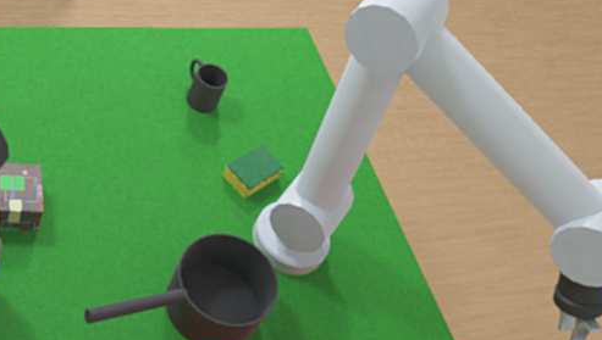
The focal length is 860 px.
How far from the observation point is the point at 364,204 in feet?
5.660

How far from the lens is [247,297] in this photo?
4.876ft

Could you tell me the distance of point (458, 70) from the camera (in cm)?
119.1

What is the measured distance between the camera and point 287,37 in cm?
194.1

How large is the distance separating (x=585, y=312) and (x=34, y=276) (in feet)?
2.806

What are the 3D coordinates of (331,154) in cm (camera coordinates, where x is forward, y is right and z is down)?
(135.8, 4.7, -2.5)

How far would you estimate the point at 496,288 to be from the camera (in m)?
2.639

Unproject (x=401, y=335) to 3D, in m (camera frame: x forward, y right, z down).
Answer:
(1.568, 0.179, 0.298)

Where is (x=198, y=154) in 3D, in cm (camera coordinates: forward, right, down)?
(164.1, -19.7, -3.0)

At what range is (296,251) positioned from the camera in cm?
154.6

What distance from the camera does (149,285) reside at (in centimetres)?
143.2

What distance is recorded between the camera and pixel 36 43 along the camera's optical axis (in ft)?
5.424

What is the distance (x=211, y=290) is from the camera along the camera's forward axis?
1.468 meters

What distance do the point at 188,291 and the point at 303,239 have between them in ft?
0.705
